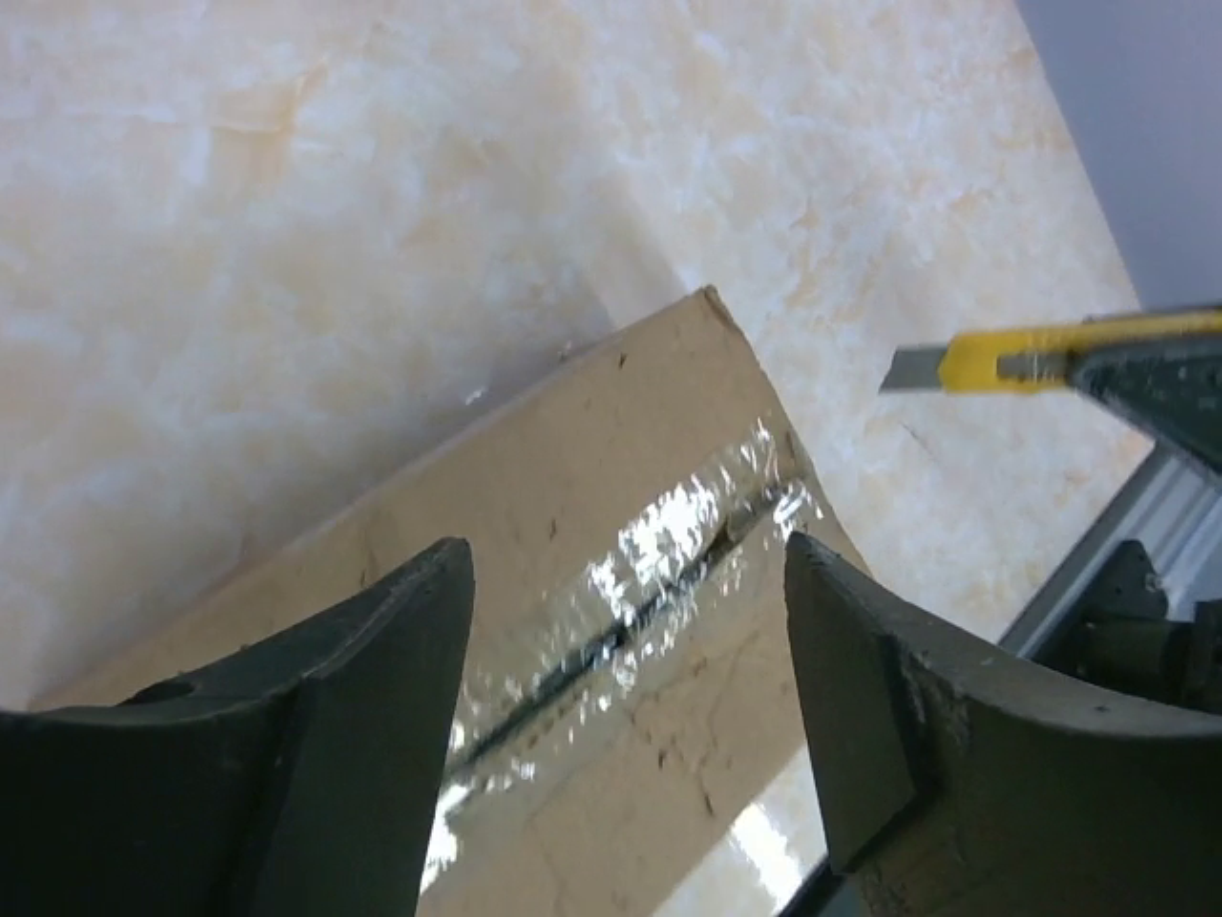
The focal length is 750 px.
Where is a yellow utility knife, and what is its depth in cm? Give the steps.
Pixel: (1024, 362)
Edges: (1048, 325), (1055, 388)
Apparent span = √((1055 - 1048)² + (388 - 325)²) = 63 px
Real span ≈ 2.0 cm
Depth = focal length · real span / apparent span = 750 · 2.0 / 63 = 23.8 cm
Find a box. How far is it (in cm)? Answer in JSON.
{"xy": [625, 505], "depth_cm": 25.2}
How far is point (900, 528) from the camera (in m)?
0.46
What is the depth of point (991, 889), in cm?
6.8
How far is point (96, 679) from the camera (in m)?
0.18
